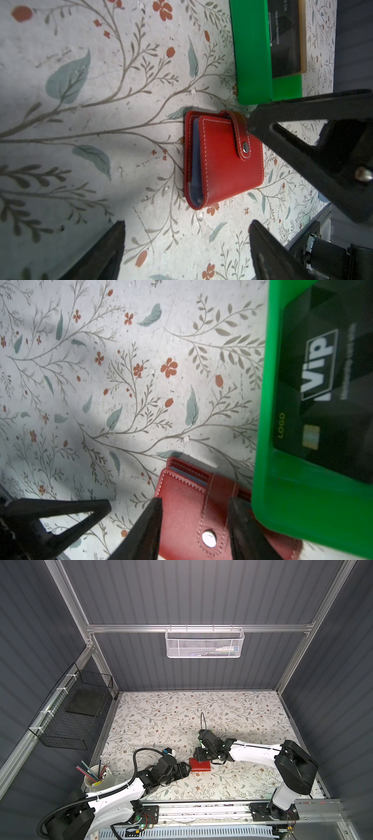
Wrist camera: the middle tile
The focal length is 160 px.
Q: How far is the green tray seen at x=319, y=510 from the end effector fingertips?
A: 2.6 inches, roughly.
